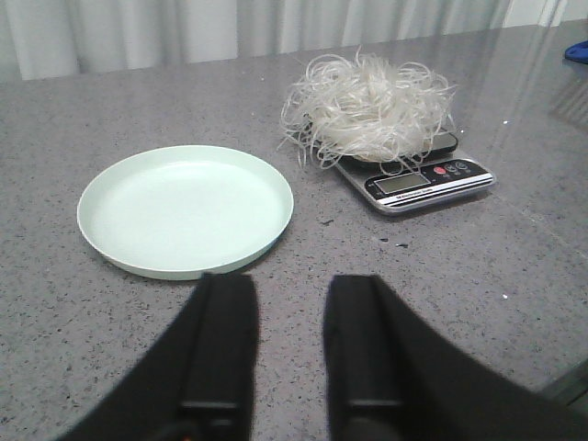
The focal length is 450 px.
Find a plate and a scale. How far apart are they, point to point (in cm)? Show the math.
Plate: pixel (178, 211), depth ≈ 41.0 cm
Scale: pixel (447, 176), depth ≈ 45.7 cm
Difference across the image ≈ 26.3 cm
Depth difference = 45.7 - 41.0 = 4.7 cm
Distance = √(difference across the image² + depth difference²) = √(26.3² + 4.7²) = 26.7 cm
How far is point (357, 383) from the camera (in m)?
0.081
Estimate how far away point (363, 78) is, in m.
0.460
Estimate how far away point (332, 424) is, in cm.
8.6
